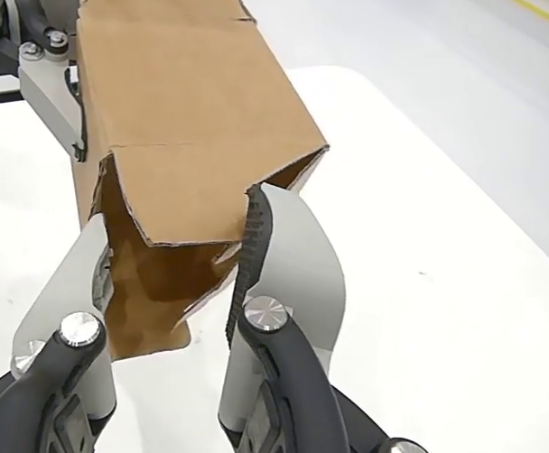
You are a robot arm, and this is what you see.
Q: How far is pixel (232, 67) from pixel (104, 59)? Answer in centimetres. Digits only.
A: 4.7
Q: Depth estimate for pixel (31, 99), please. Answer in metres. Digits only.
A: 0.160
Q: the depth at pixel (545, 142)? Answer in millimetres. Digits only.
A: 1939
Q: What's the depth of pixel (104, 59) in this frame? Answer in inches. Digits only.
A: 5.6
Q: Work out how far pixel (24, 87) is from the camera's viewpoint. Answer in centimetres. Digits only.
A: 16.0
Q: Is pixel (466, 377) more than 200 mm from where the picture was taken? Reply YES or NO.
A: YES
